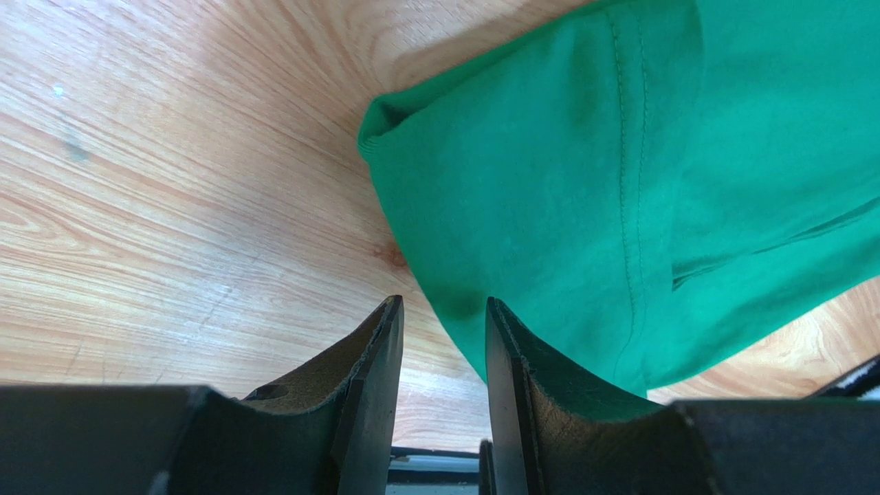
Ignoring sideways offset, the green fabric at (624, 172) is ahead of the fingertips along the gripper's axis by 1.7 in.
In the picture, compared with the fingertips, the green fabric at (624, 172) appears higher.
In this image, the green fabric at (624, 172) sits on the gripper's right.
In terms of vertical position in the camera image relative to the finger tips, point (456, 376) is further down.
